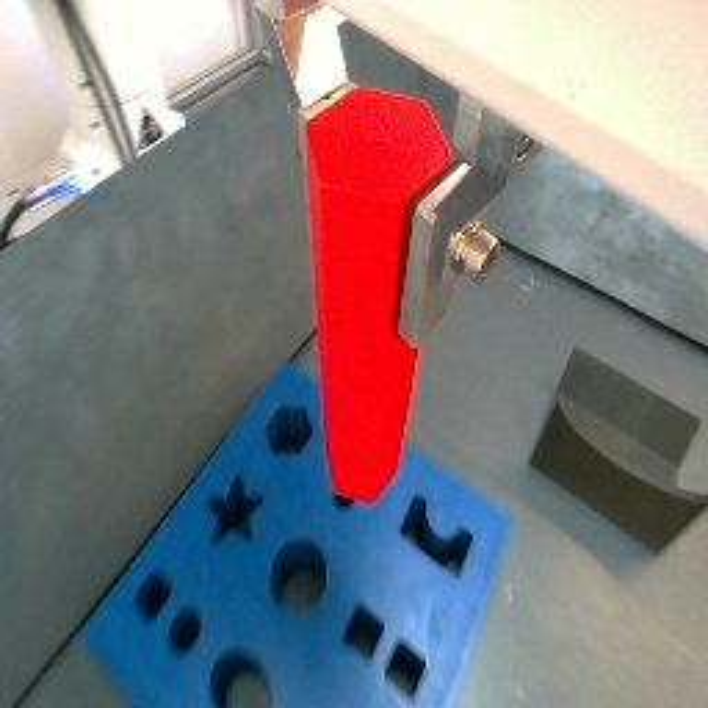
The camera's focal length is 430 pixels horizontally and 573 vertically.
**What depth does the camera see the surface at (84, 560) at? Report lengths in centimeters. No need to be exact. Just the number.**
35

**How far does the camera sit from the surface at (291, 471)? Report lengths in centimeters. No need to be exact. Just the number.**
36

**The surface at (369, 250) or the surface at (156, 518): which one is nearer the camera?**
surface at (369, 250)

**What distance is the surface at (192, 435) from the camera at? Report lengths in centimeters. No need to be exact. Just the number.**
41

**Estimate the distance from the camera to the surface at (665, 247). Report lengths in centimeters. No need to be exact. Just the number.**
50

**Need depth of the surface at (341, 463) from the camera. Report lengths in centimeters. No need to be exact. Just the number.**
22

